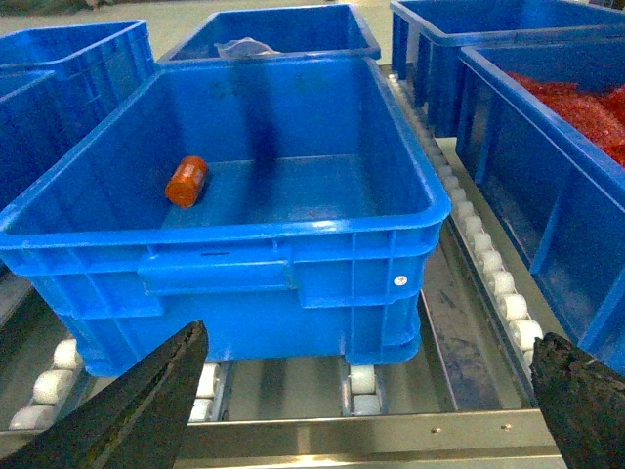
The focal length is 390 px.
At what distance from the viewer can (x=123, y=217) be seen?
1.423 feet

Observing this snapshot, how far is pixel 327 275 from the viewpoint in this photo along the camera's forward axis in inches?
11.21

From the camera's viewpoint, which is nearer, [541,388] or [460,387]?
[541,388]

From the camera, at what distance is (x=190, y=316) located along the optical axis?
310 mm

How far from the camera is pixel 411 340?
0.35 m

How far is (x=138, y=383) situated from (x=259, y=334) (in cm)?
25.9

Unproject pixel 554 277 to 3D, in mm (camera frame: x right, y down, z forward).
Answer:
(240, 36, 396)

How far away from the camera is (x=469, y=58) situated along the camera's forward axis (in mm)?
562

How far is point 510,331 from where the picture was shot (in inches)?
15.75

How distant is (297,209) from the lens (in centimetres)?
56.6

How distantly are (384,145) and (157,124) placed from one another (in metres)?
0.32

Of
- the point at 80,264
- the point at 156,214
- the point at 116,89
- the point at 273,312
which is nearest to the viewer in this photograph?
the point at 80,264

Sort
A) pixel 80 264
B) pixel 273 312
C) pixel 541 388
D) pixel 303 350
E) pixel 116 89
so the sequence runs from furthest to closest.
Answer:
1. pixel 116 89
2. pixel 303 350
3. pixel 273 312
4. pixel 80 264
5. pixel 541 388

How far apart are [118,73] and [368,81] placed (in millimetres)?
579

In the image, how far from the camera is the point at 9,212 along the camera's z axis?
0.937 ft

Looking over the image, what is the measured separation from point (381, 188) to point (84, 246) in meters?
0.33

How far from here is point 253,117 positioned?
62.8 cm

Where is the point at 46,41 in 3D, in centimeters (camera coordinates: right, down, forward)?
(-67.6, -49.7, 95.7)

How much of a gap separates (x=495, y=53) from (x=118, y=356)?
25.67 inches

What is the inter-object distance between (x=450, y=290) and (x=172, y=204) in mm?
412

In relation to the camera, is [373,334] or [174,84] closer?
[373,334]

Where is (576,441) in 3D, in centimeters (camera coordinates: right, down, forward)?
(5.5, 4.3, 8.3)

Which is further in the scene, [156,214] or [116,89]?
[116,89]
